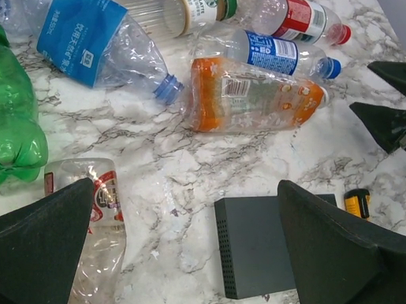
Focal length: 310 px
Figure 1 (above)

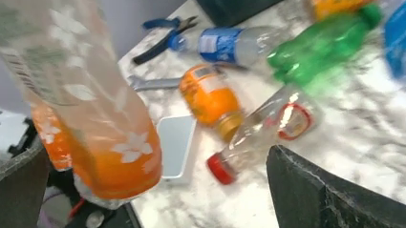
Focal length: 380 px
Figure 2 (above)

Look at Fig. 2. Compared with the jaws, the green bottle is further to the right in the image.
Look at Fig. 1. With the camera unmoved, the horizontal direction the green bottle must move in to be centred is right.
